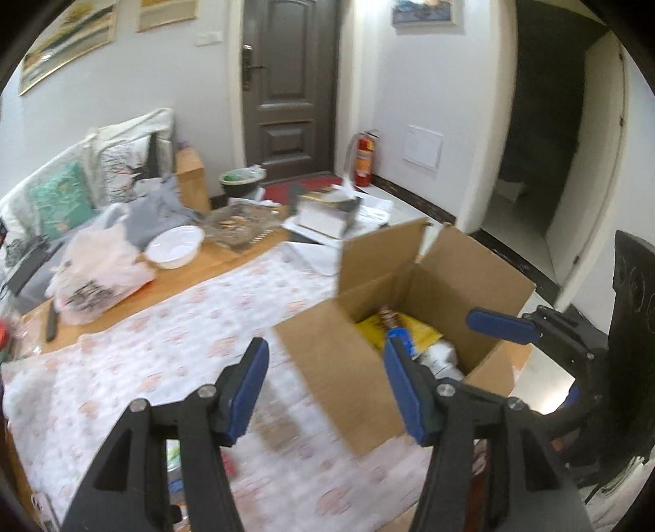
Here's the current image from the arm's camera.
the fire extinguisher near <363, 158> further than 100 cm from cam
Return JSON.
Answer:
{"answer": true}
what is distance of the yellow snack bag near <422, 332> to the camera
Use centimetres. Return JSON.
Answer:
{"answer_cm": 27.8}
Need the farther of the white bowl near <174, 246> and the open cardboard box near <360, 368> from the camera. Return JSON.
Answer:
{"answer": "white bowl"}
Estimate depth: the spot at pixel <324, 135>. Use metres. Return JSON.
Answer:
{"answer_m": 2.050}
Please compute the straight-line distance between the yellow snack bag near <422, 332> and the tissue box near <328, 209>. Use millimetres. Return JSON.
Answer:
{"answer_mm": 299}
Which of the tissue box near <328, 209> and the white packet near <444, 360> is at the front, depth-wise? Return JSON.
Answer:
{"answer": "white packet"}
